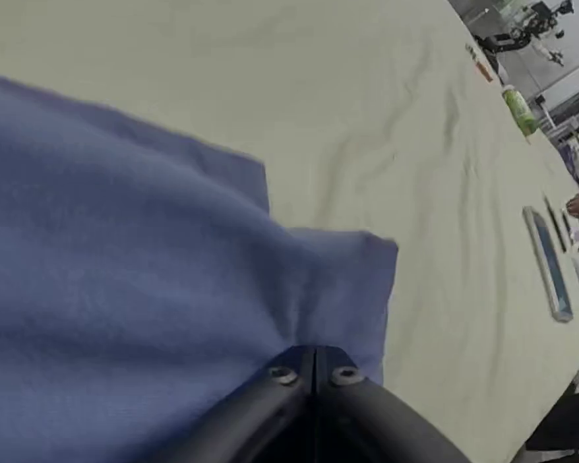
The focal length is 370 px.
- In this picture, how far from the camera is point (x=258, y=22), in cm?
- Roughly 21.5 cm from the viewpoint.
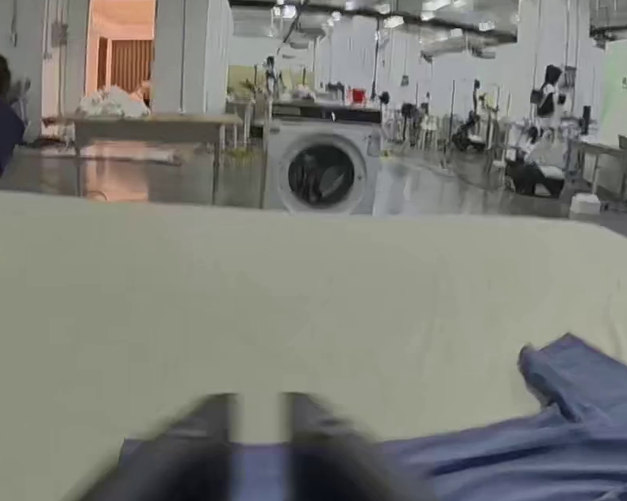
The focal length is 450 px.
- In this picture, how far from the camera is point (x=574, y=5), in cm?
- Roughly 608.5 cm from the viewpoint.
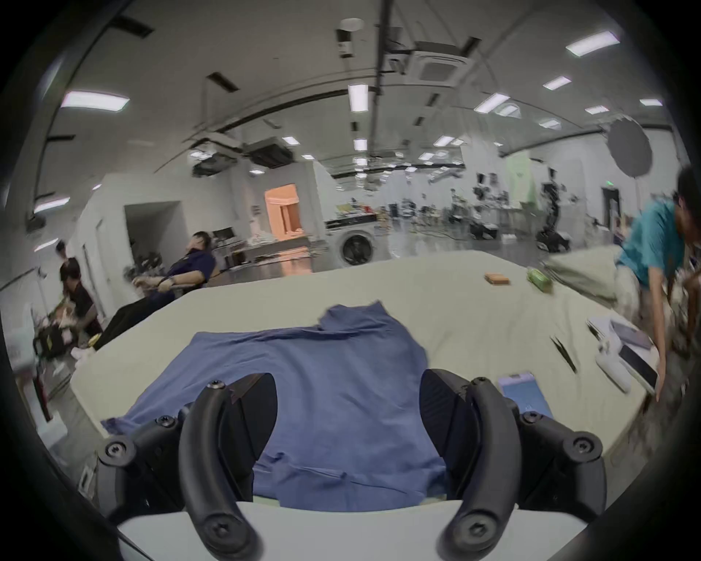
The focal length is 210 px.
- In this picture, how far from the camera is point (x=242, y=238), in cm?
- Roughly 643.7 cm from the viewpoint.
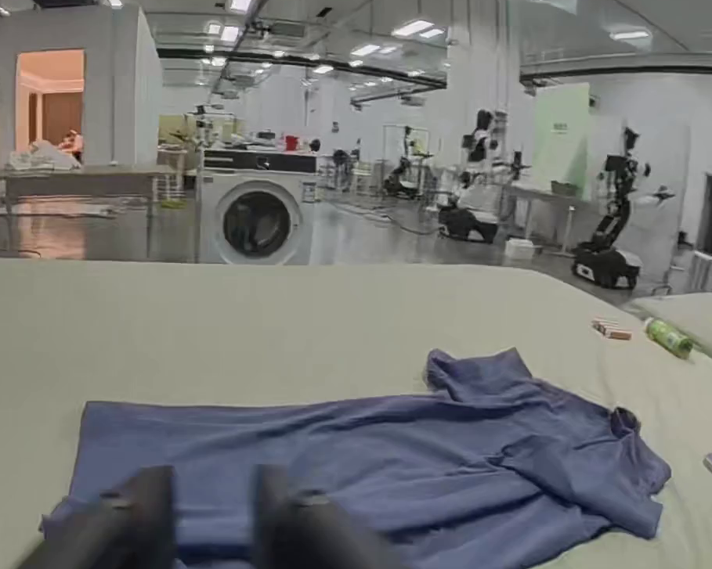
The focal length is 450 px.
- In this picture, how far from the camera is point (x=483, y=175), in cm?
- Roughly 525.5 cm from the viewpoint.
